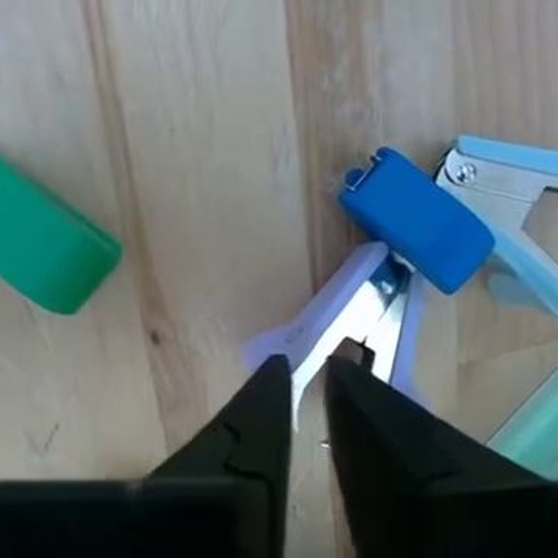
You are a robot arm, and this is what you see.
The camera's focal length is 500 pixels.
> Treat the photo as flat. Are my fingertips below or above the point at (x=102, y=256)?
below
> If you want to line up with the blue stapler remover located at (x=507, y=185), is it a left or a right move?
right
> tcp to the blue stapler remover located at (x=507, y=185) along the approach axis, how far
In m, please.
0.035 m
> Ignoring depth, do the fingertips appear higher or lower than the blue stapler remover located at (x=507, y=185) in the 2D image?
lower
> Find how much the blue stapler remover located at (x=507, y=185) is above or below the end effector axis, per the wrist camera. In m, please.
0.035 m up
